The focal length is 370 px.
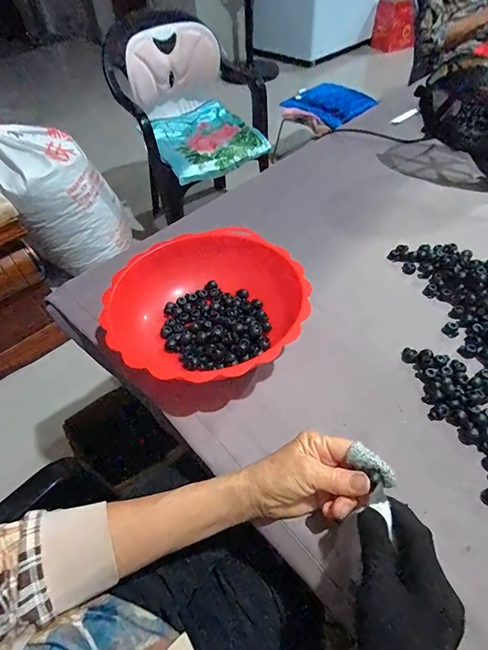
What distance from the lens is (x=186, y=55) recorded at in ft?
4.448

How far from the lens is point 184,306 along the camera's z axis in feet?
1.709

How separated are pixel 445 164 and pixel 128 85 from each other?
108.0 centimetres

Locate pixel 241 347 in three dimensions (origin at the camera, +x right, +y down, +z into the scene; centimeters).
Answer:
(-0.3, 2.6, 44.7)

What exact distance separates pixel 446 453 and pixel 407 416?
1.97 inches

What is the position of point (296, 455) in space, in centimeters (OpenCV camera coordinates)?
(4.6, 11.4, 32.8)

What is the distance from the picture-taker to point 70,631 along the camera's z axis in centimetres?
28.8

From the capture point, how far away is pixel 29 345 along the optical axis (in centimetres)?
115.3

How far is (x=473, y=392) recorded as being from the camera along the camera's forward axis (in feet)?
1.361

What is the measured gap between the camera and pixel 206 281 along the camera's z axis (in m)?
0.537

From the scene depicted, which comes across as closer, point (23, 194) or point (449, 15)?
point (23, 194)

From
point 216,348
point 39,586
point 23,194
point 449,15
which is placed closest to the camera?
point 39,586

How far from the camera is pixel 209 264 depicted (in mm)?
535

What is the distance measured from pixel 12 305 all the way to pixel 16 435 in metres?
0.494

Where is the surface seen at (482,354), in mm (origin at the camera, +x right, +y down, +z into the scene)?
(288, 36, 452)

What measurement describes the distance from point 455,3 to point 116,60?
1.365 meters

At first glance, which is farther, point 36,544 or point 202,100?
point 202,100

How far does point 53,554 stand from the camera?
0.974ft

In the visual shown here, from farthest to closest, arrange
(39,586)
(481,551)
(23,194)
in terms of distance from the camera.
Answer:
(23,194) → (481,551) → (39,586)

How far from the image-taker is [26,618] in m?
0.284

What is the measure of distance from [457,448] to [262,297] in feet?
0.939

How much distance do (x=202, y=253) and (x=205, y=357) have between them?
0.528 ft

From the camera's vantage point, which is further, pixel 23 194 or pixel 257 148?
pixel 257 148
